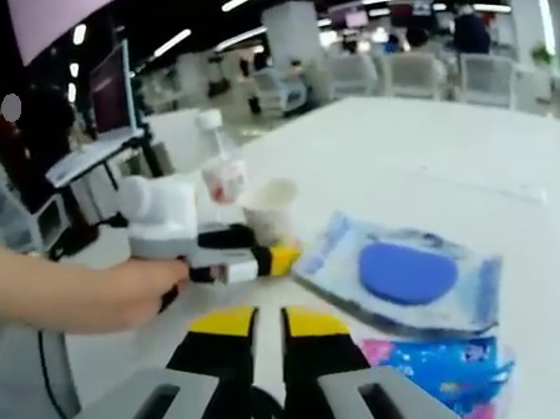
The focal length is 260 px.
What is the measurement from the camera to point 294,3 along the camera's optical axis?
398.4 centimetres

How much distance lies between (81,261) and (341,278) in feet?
1.499

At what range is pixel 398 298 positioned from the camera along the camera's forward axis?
0.215 meters

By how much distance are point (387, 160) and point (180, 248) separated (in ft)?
1.357

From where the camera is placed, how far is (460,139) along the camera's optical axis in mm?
489

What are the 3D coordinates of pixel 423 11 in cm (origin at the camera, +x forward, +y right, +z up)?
(207.8, 172.0, 222.7)

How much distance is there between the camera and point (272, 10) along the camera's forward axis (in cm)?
409.2

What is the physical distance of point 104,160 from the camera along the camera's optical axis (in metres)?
0.504

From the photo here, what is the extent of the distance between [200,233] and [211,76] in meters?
5.285

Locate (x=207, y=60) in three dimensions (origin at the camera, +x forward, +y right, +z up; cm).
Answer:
(451.0, -141.3, 295.0)

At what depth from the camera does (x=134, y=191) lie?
19.0cm

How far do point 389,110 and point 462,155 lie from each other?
1.352 ft

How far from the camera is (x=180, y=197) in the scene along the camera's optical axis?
21.9cm

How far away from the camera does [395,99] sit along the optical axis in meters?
0.898

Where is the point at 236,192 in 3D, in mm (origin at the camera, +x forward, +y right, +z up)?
(325, -54, 21)

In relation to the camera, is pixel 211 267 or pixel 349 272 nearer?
pixel 211 267

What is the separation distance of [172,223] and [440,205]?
0.339 metres

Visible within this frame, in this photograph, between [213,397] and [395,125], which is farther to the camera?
[395,125]

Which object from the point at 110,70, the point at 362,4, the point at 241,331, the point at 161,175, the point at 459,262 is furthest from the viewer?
the point at 362,4

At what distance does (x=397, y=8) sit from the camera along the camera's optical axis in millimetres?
2229

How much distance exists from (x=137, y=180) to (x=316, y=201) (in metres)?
0.279

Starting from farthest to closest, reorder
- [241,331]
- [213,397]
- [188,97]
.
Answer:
[188,97]
[241,331]
[213,397]

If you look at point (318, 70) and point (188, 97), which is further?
point (188, 97)
